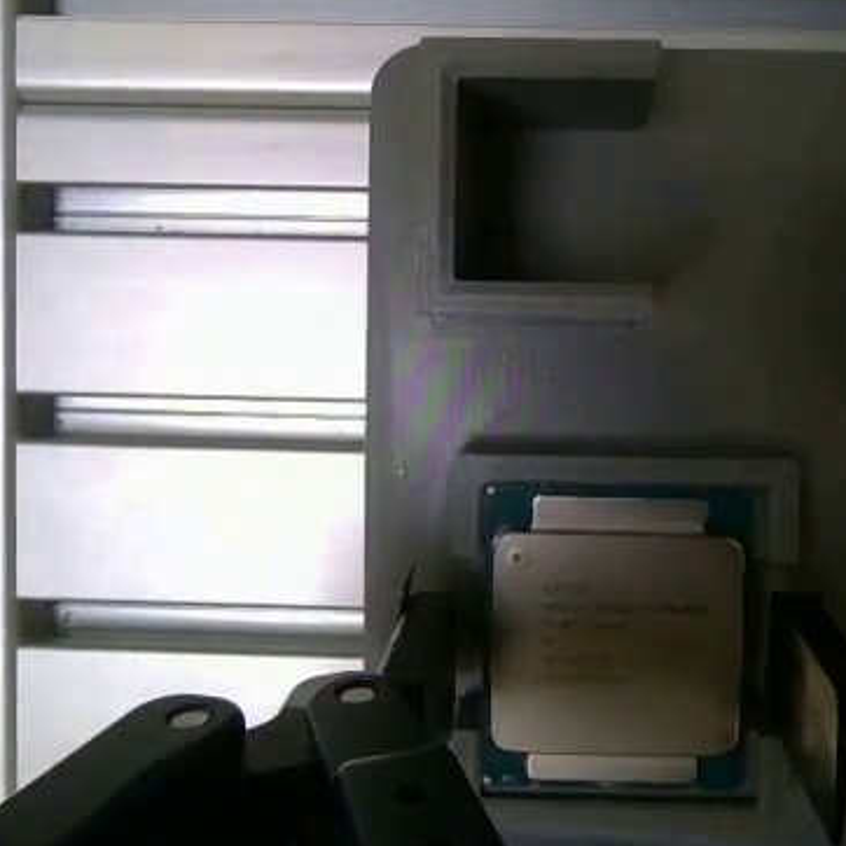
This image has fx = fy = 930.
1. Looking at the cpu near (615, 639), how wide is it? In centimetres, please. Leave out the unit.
4.4
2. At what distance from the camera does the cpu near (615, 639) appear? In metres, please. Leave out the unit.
0.156
